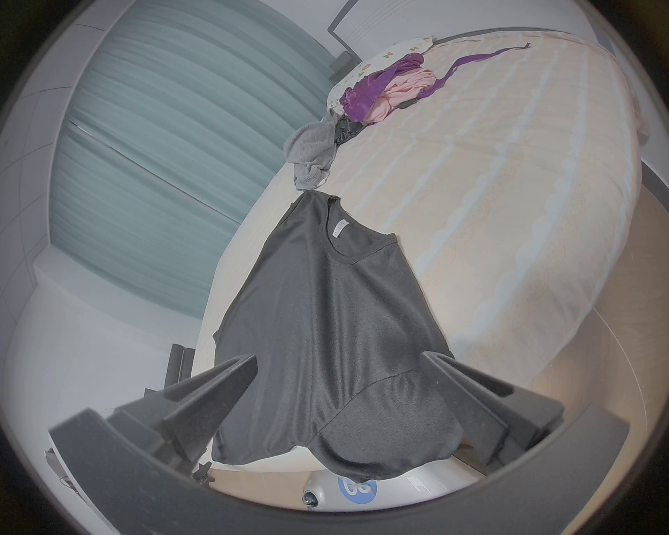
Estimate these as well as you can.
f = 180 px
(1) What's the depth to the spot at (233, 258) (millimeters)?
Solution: Roughly 907 mm from the viewpoint.
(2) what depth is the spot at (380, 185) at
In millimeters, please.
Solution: Somewhere near 267 mm.
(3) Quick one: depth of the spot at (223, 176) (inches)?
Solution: Roughly 52.0 in.
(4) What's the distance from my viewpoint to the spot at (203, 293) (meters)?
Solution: The camera is 2.010 m from the spot at (203, 293).
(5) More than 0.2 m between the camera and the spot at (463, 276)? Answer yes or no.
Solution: No
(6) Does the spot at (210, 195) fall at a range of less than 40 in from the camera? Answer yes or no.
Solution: No
